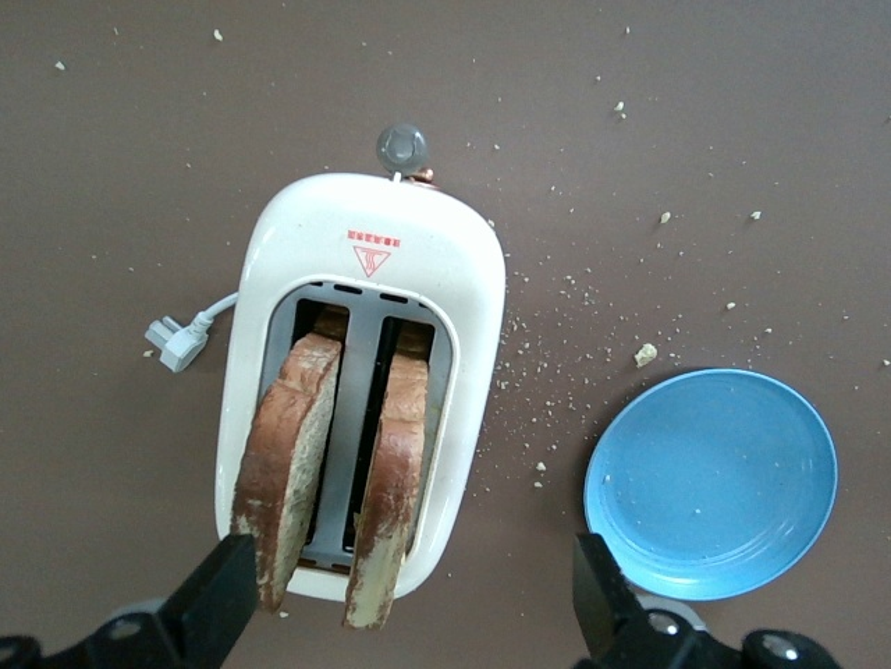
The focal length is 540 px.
Find the gripper-frame vertical offset from the pointing axis to the bread slice at x=394, y=473. Answer: The bread slice at x=394, y=473 is 1.1cm up.
